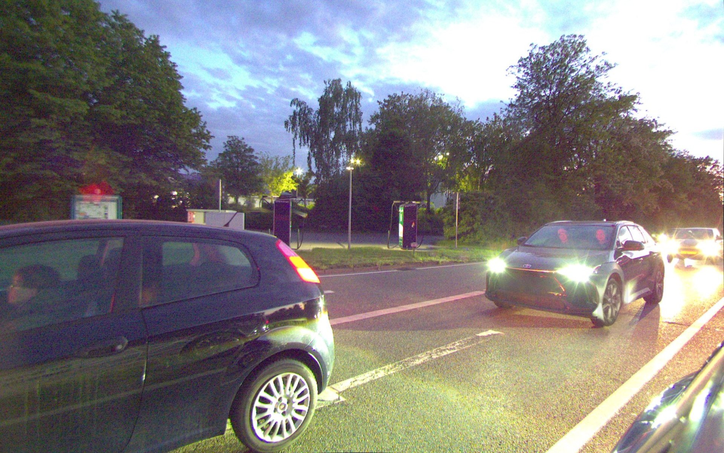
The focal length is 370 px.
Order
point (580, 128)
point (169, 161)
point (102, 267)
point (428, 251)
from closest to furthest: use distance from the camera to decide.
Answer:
point (102, 267)
point (428, 251)
point (169, 161)
point (580, 128)

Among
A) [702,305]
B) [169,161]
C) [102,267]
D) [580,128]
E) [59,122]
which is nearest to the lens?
[102,267]

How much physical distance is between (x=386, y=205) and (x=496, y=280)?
30773 millimetres

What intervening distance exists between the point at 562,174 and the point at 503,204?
23.3 ft

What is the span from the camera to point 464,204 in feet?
76.5

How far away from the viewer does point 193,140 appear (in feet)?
67.6

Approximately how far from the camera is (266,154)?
7198 centimetres

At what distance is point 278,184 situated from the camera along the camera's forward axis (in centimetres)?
6955

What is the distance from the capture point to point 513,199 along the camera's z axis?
96.3ft

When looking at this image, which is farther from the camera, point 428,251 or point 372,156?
point 372,156

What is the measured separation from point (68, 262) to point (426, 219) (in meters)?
41.8

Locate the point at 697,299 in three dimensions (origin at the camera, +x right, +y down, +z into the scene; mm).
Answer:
(6846, 1503, 7539)

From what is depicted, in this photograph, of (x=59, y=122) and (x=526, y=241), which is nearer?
(x=526, y=241)

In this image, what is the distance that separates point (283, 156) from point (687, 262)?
208 feet

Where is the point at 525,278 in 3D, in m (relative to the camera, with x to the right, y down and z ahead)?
(2.65, 0.85, 5.90)

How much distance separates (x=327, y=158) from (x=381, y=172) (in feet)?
23.8

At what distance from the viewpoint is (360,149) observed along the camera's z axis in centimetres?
3325

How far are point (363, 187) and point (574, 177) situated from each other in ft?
60.0

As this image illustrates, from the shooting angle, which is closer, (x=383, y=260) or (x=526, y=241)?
(x=526, y=241)

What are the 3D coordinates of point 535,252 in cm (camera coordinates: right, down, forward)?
(297, 48, 623)

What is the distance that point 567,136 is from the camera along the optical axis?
32589 millimetres

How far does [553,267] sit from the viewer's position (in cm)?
542

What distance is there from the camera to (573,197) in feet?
95.5
